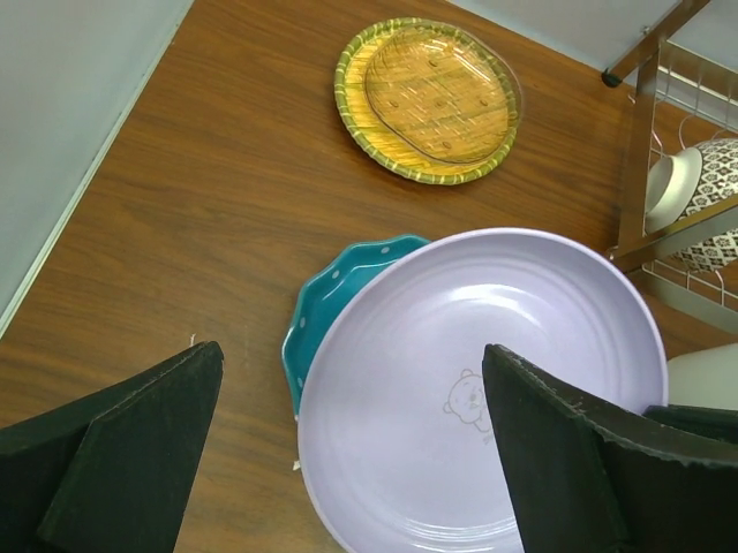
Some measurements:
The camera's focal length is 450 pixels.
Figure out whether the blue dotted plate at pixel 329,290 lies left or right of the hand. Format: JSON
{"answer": "left"}
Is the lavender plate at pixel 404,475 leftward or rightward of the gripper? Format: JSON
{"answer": "right"}
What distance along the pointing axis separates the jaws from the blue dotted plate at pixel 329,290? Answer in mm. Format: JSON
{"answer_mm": 149}
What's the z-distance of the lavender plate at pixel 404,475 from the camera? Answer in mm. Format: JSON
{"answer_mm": 236}
